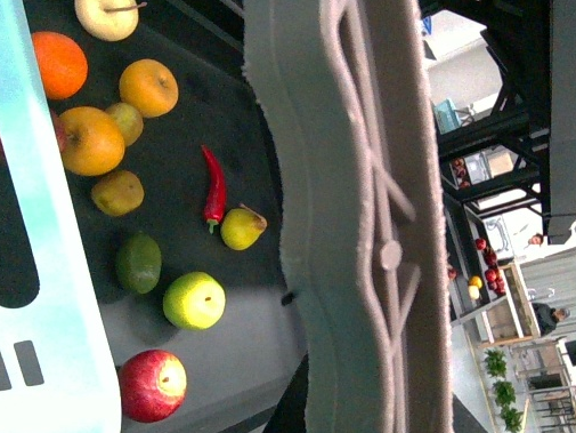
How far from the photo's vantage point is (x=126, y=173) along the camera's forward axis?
59.8 centimetres

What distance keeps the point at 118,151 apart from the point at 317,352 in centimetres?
55.3

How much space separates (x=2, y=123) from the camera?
0.209 meters

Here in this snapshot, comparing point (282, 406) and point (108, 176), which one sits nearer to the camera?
point (282, 406)

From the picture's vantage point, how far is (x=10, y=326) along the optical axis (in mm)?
219

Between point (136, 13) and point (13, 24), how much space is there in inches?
21.32

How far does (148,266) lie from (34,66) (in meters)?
0.393

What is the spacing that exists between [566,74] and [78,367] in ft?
1.775

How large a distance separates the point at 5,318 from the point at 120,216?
1.342 ft

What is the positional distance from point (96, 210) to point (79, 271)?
1.335 ft

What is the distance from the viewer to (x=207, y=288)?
62.1 centimetres

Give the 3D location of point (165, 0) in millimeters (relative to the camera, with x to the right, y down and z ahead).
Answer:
(-197, -349, 764)

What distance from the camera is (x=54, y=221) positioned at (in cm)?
20.5

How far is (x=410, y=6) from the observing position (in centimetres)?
6.4

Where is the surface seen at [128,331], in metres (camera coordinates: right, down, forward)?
(-0.198, 0.144, 0.569)

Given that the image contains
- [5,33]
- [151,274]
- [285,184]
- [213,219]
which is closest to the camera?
[285,184]

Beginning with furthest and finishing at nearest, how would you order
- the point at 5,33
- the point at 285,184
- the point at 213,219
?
the point at 213,219
the point at 5,33
the point at 285,184

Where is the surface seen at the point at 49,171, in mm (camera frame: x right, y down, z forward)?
(-103, -19, 202)

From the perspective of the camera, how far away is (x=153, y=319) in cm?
60.7

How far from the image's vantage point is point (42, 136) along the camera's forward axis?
0.661 feet

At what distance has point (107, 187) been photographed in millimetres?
575

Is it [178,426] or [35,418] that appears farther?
[178,426]

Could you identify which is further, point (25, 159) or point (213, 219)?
point (213, 219)
